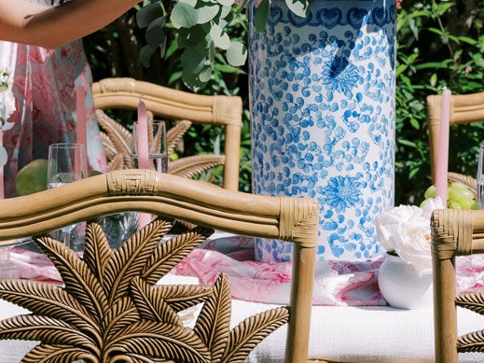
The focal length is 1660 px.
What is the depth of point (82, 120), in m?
2.701
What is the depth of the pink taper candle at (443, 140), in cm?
275.6
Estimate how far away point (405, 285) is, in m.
2.531
